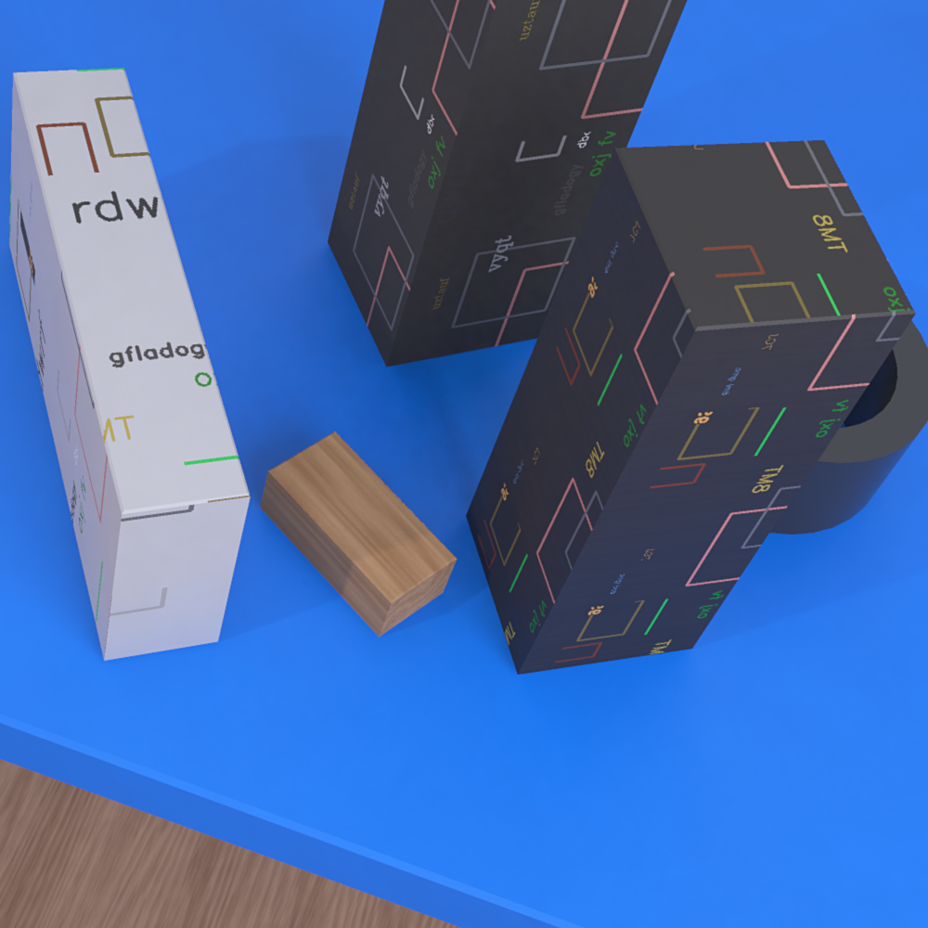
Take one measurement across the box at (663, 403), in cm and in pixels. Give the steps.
True span: about 9.6 cm
Endpoints: (533, 351), (814, 465)
Span in the image = sqrt((814 - 533)^2 + (465 - 351)^2) = 303 px
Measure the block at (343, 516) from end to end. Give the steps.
True span: about 6.9 cm
Endpoints: (289, 458), (423, 604)
Span in the image = sqrt((423 - 289)^2 + (604 - 458)^2) = 198 px
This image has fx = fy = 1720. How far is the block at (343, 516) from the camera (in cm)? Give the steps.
Distance = focal length * true span / span in the image = 1720 * 6.9 / 198 = 59.9 cm
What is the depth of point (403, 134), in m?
0.608
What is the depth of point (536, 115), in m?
0.577
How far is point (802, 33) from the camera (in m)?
0.851
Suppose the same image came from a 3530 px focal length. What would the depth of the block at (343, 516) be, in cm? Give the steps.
Distance = focal length * true span / span in the image = 3530 * 6.9 / 198 = 123.0 cm
